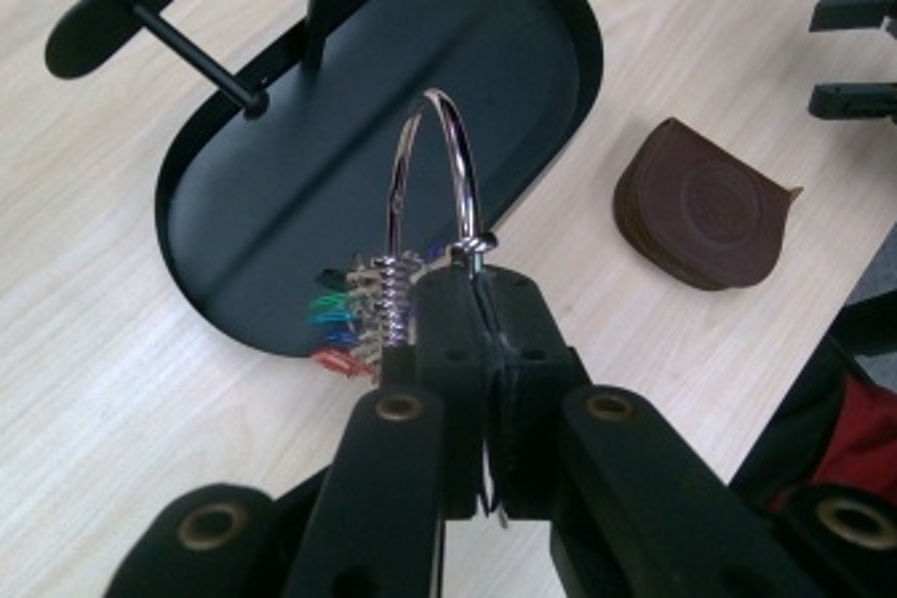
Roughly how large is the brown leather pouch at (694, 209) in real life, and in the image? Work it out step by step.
True size ≈ 10.9 cm
Opposite edges: (628, 171), (776, 256)
Size in the image = √((776 - 628)² + (256 - 171)²) = 171 px
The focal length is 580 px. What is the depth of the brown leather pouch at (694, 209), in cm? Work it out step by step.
Depth = focal length · true size / size in the image = 580 · 10.9 / 171 = 37.0 cm
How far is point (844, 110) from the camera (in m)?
0.34
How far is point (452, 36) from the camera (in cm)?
35.9
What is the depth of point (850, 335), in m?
0.60
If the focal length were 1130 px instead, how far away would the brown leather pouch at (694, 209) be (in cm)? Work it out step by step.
Depth = focal length · true size / size in the image = 1130 · 10.9 / 171 = 72.0 cm
